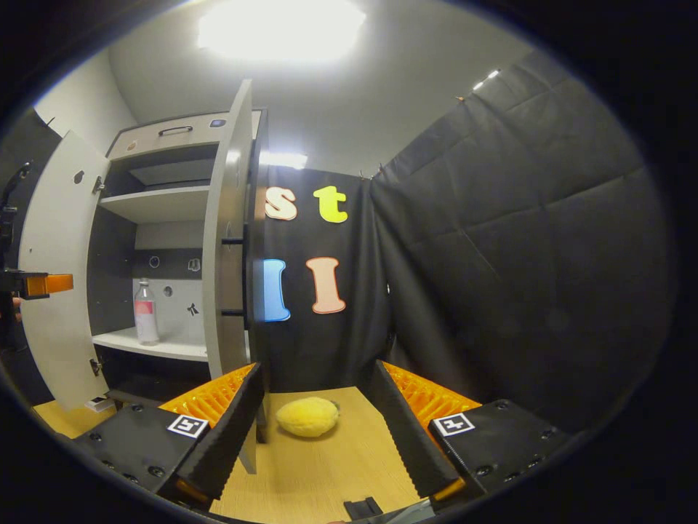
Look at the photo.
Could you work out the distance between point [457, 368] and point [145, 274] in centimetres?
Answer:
Roughly 125.3 centimeters.
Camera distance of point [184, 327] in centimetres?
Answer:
It's roughly 68.0 centimeters from the lens.
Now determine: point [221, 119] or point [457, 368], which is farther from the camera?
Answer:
Point [457, 368] is deeper.
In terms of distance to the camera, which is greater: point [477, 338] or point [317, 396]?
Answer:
Point [317, 396] is the more distant one.
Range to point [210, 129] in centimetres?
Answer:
Its depth is about 45.7 centimeters.
